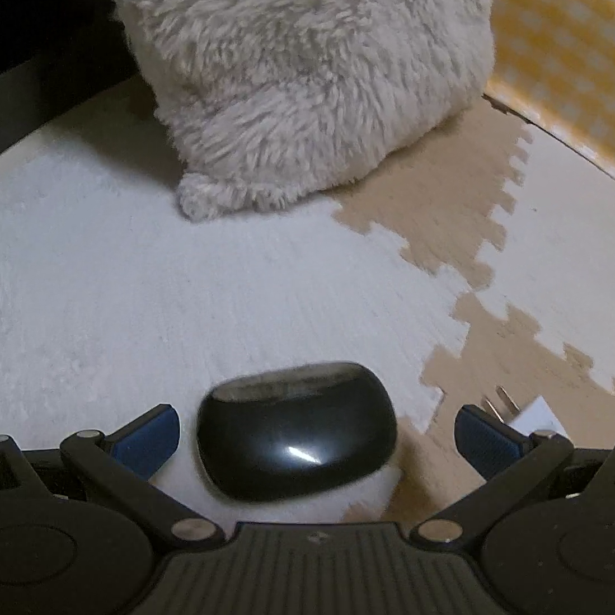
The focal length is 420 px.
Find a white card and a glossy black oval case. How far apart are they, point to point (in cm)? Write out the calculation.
White card: at (535, 417), depth ≈ 17.2 cm
Glossy black oval case: at (296, 432), depth ≈ 14.7 cm
Offset across the image ≈ 11.0 cm
Depth offset = 17.2 - 14.7 = 2.5 cm
Distance = sqrt(offset across the image^2 + depth offset^2) = sqrt(11.0^2 + 2.5^2) = 11.3 cm
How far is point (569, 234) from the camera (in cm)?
29.1
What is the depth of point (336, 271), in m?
0.227
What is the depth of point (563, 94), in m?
0.353
